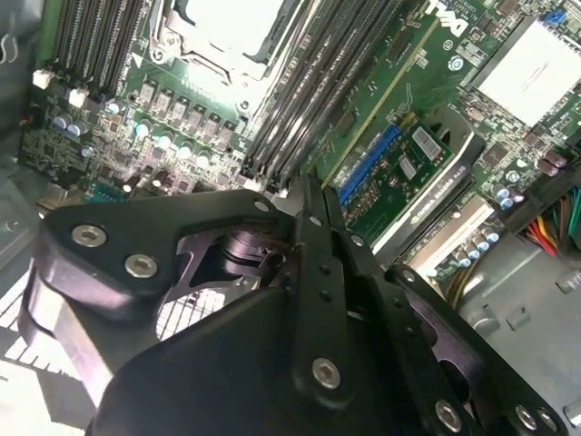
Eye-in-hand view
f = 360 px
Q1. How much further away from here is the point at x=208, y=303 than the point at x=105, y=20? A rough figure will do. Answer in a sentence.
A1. The distance from the camera to the point at x=208, y=303 exceeds that to the point at x=105, y=20 by 5 centimetres.

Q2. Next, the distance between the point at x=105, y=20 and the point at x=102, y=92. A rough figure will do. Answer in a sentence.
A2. The segment joining the point at x=105, y=20 and the point at x=102, y=92 has a length of 4 centimetres.

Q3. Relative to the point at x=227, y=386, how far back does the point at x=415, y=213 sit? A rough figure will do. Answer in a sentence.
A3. How much farther the point at x=415, y=213 is than the point at x=227, y=386 from the camera: 11 centimetres.

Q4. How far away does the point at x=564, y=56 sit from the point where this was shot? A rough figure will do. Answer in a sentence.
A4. In this image, the depth of the point at x=564, y=56 is roughly 19 centimetres.

